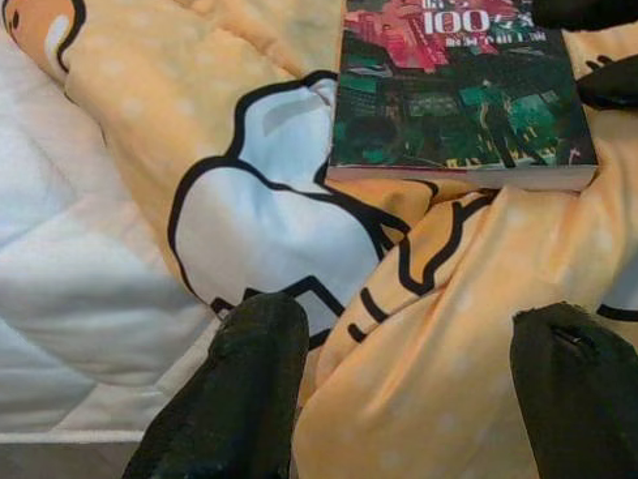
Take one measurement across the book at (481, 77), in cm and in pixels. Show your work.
Real size ~ 12.9 cm
Opposite edges: (340, 73), (573, 80)
Apparent size = sqrt((573 - 340)**2 + (80 - 73)**2) = 233 px
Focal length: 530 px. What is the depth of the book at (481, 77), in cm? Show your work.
Depth = focal length * real size / apparent size = 530 * 12.9 / 233 = 29.3 cm
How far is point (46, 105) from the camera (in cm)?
31.3
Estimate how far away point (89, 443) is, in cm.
33.6
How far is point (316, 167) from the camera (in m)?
0.268
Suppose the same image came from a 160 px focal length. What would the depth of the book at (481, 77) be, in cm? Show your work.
Depth = focal length * real size / apparent size = 160 * 12.9 / 233 = 8.9 cm
